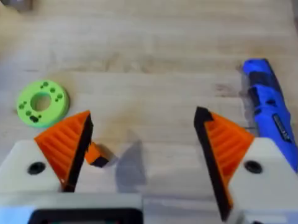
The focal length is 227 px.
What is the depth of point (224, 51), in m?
0.455
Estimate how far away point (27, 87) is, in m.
0.418
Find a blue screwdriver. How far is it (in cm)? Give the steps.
Pixel: (269, 112)
Edges: (254, 120), (289, 112)
Size in pixels = √((289 - 254)² + (120 - 112)²) = 36 px
Actual size ≈ 5.8 cm
Distance from the camera = focal length · actual size / size in pixels = 227 · 5.8 / 36 = 36.6 cm
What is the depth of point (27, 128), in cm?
41.1
